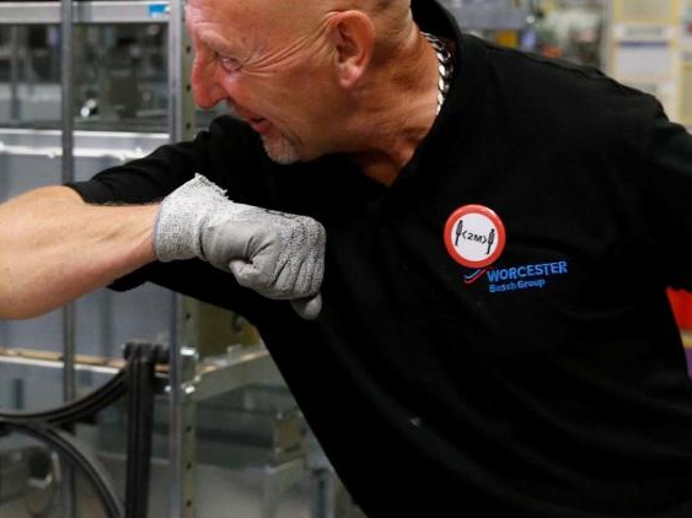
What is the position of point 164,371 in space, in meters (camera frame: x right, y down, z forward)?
(-0.35, 0.22, 3.05)

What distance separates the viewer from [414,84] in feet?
6.38

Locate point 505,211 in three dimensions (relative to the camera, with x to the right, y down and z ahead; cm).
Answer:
(19, -6, 190)

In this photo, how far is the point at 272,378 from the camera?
347cm

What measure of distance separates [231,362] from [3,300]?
4.35ft

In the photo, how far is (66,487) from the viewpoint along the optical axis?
341cm

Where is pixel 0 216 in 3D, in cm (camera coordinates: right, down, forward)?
(-43, -5, 197)

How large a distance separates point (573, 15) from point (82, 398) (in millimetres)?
10458

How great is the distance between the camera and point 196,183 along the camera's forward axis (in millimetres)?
1840

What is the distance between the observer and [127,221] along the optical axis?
1850mm

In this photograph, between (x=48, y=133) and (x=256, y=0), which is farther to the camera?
(x=48, y=133)

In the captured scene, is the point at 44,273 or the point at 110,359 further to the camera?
the point at 110,359

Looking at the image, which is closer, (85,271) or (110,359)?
(85,271)

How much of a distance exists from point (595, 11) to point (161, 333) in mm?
10958

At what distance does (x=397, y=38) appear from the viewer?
74.5 inches

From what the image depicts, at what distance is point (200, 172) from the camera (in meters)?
2.10

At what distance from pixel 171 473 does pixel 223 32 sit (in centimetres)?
141

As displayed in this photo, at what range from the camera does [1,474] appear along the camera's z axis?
3.53 m

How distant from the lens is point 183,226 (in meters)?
1.79

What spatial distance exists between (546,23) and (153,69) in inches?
319

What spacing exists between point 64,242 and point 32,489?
182 cm
